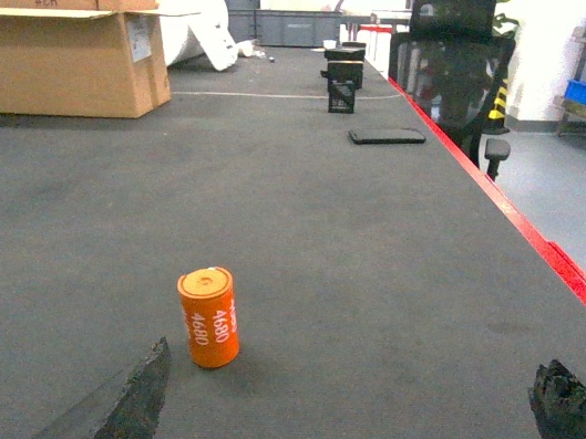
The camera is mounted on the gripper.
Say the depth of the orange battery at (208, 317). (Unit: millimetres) 363 millimetres
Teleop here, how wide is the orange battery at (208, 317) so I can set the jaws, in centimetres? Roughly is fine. 4 centimetres
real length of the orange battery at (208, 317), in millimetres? 89 millimetres
